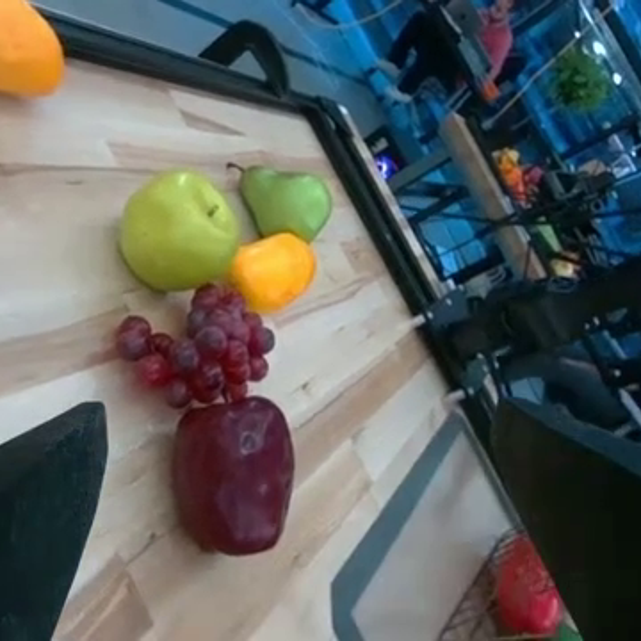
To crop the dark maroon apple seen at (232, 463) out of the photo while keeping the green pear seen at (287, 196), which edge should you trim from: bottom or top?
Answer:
Bottom
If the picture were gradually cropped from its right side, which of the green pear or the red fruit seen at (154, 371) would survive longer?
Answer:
The red fruit
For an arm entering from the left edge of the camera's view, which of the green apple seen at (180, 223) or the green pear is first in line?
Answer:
The green apple
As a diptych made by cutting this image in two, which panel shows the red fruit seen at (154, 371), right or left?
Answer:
Left
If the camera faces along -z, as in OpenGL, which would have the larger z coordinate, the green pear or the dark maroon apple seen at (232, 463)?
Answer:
The dark maroon apple
